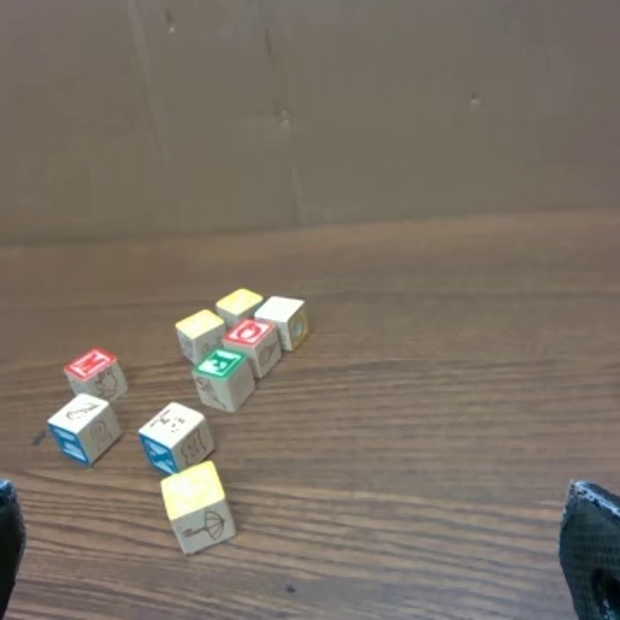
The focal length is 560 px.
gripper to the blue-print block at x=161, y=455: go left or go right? Left
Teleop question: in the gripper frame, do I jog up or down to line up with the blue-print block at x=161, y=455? Down
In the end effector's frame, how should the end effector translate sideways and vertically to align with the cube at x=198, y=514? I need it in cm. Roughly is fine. 5 cm to the left / 14 cm down
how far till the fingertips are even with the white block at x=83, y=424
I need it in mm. ~218 mm
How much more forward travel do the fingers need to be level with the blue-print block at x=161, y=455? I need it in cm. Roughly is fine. ~20 cm
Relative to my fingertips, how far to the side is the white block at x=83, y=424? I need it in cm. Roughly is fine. 13 cm to the left
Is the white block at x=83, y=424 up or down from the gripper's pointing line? Down
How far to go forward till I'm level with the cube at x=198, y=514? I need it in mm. ~141 mm
